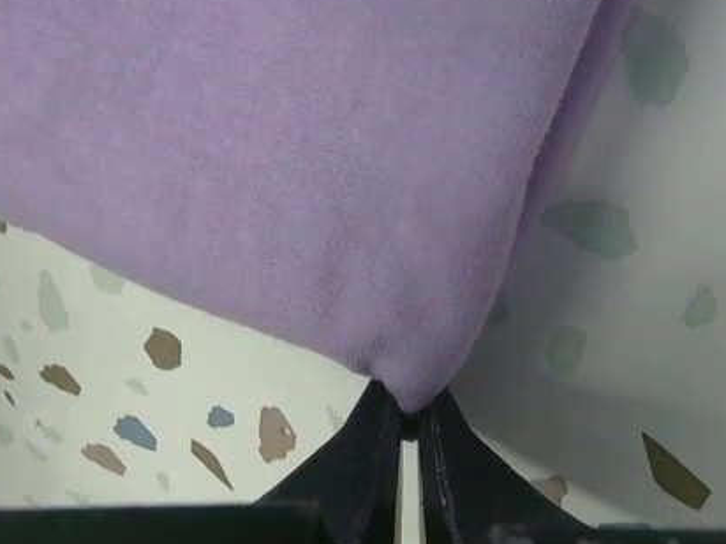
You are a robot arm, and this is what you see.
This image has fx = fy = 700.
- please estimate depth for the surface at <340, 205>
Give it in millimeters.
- Estimated at 110 mm.
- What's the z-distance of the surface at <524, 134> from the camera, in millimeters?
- I'd say 94 mm.
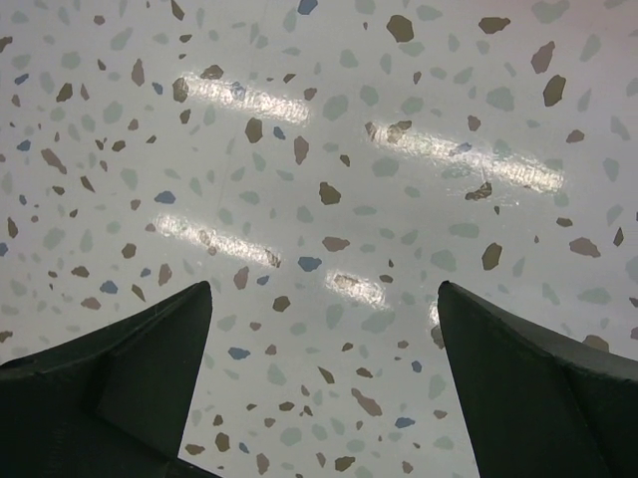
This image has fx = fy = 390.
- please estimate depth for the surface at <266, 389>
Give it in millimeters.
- Estimated at 335 mm.
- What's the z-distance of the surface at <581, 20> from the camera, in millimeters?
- I'd say 251 mm.
